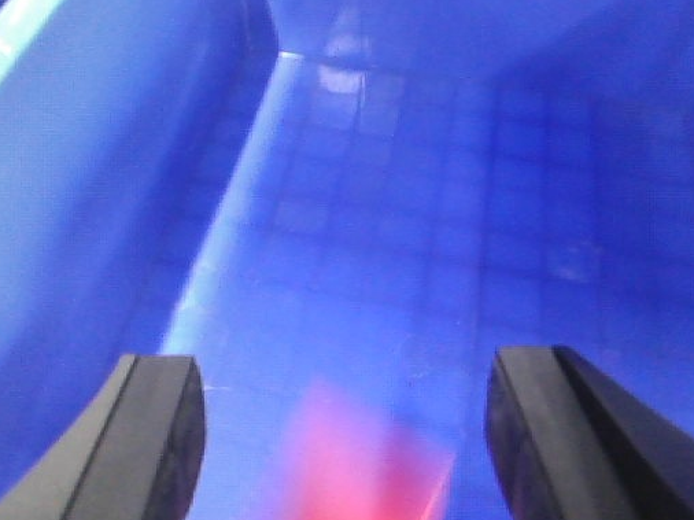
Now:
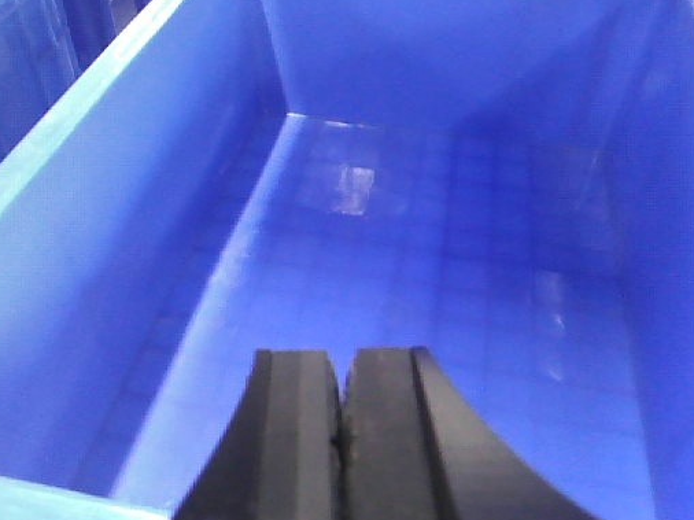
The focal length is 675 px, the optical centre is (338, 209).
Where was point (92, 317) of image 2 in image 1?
out of view
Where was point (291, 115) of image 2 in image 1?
[284, 56]
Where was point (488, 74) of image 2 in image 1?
[547, 10]
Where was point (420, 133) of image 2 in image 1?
[450, 83]
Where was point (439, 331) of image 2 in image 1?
[478, 387]
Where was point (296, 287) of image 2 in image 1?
[290, 318]
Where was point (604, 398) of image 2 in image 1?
out of view
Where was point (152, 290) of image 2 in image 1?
[95, 340]
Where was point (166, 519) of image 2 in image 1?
out of view
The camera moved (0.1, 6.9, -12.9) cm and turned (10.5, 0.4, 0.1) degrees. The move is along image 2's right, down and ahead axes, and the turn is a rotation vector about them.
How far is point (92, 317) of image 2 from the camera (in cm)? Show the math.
Same point in image 1: out of view, so can't triangulate
Depth by eye ≈ 36.4 cm
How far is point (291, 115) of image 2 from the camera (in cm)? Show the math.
Same point in image 1: (284, 56)
Lens distortion: small
With the camera's turn undone = (284, 56) rotated by (-10.5, -0.4, -0.1) degrees = (280, 182)
Disparity in y = 182 − 115 = 67 px
Pixels from centre = 182 − 209 = -27 px
Depth = (focal length × move down − pixels from centre × move ahead) / disparity = (675 × 6.9 − (-27) × (-12.9)) / 67 = (4657.5 − 348.3) / 67 = 4309.2 / 67 = 64.3 cm
